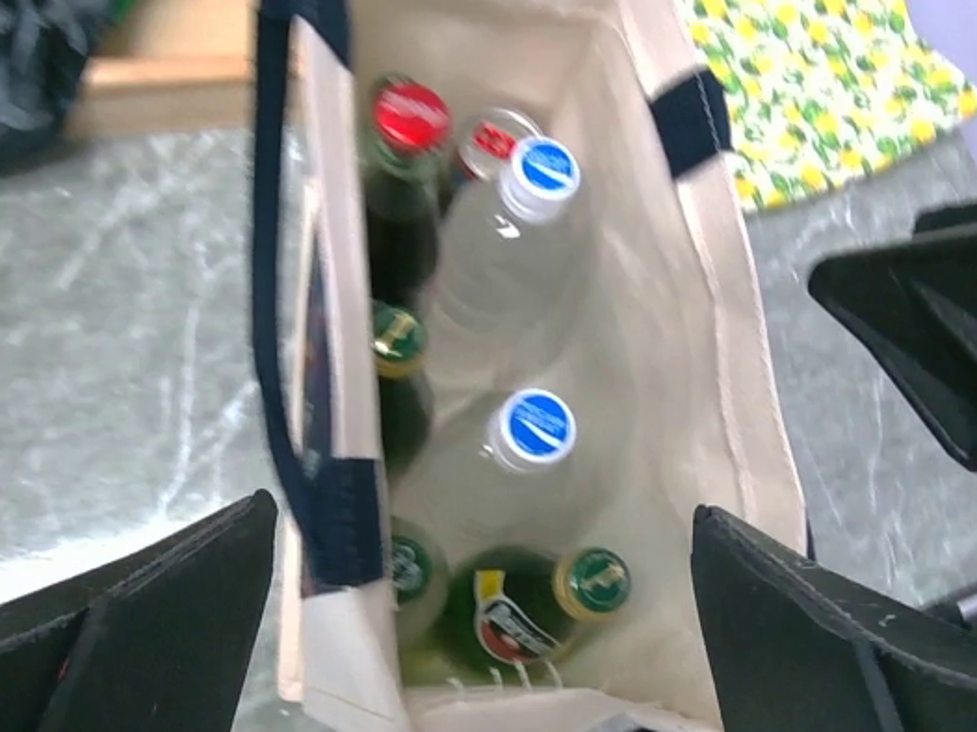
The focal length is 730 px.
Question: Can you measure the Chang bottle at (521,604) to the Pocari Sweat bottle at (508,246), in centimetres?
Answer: 16 centimetres.

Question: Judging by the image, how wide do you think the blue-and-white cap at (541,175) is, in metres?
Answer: 0.03 metres.

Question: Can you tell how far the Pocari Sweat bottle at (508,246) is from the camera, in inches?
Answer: 13 inches.

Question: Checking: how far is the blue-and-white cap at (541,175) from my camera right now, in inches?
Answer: 12 inches.

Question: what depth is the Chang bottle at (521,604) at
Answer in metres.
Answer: 0.32 metres.

